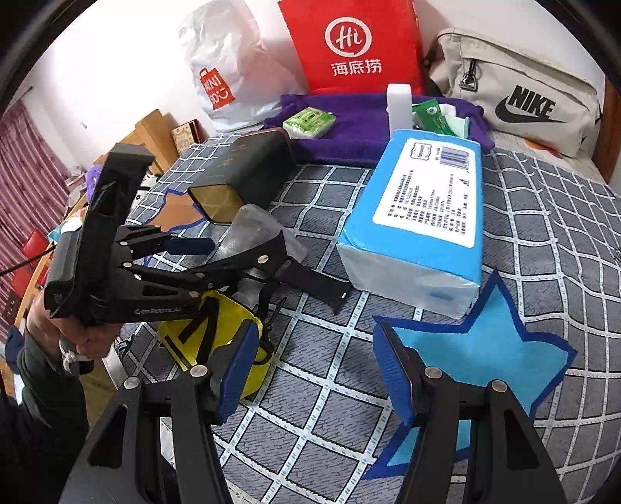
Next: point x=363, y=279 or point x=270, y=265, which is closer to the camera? point x=363, y=279
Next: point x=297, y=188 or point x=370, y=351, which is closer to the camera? point x=370, y=351
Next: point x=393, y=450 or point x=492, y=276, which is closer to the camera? point x=393, y=450
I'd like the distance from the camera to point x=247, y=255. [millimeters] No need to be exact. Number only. 219
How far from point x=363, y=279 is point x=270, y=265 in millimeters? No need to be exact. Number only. 87
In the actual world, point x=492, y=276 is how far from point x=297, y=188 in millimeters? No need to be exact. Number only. 225
